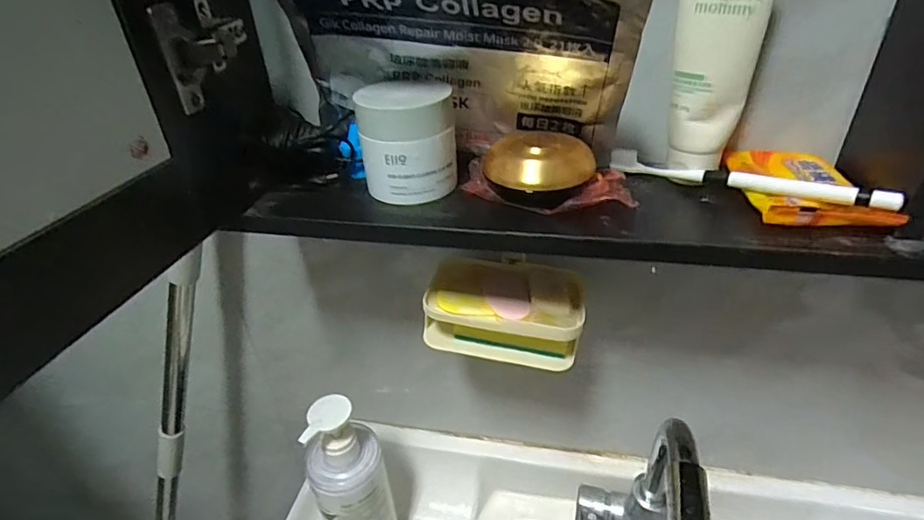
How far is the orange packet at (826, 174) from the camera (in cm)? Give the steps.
Opposite edges: (724, 157), (908, 219)
Physical size: about 13.1 cm
Size in pixels = sqrt((908 - 724)^2 + (219 - 157)^2) = 194 px
Focal length: about 520 px
Depth = focal length * physical size / size in pixels = 520 * 13.1 / 194 = 35.1 cm
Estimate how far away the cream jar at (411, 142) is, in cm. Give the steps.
Opposite edges: (403, 80), (403, 205)
Physical size: about 9.3 cm
Size in pixels = 205 - 80 = 125 px
Depth = focal length * physical size / size in pixels = 520 * 9.3 / 125 = 38.7 cm
